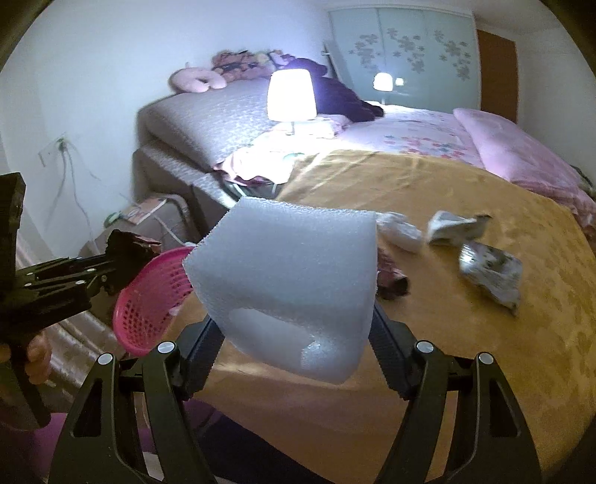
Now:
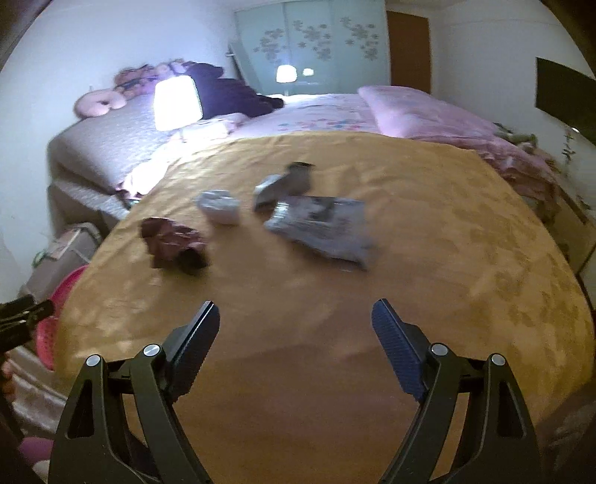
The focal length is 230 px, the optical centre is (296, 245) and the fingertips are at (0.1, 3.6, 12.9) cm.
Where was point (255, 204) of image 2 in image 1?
[431, 237]
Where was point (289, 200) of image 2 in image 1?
[470, 245]
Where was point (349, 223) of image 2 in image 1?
[517, 279]
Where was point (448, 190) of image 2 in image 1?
[555, 250]
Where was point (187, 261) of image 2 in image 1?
[395, 287]
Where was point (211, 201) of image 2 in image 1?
[404, 228]
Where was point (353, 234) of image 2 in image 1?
[517, 288]
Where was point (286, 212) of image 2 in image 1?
[473, 257]
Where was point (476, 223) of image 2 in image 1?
[571, 286]
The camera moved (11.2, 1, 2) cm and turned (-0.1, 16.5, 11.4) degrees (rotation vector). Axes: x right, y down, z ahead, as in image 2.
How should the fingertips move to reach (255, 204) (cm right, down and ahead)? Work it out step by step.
Same point in image 1: (431, 237)
Lens distortion: too large to triangulate
Depth by eye ≈ 21.9 cm
Right of the camera = (x − centre x) × depth / focal length = (255 − 296) × 21.9 / 230 = -3.9 cm
Down from the camera = (y − centre y) × depth / focal length = (204 − 245) × 21.9 / 230 = -3.9 cm
From the fingertips = (right, down, depth) − fingertips = (-3.9, -3.9, 21.9) − (0.1, 3.6, 12.9) = (-4.0, -7.5, 9.0) cm
Would closing now pinch that exact spot? no
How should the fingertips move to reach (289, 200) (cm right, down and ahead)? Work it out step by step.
Same point in image 1: (470, 245)
Lens distortion: too large to triangulate
Depth by eye ≈ 19.3 cm
Right of the camera = (x − centre x) × depth / focal length = (289 − 296) × 19.3 / 230 = -0.6 cm
Down from the camera = (y − centre y) × depth / focal length = (200 − 245) × 19.3 / 230 = -3.8 cm
From the fingertips = (right, down, depth) − fingertips = (-0.6, -3.8, 19.3) − (0.1, 3.6, 12.9) = (-0.7, -7.4, 6.4) cm
Would closing now pinch that exact spot? no
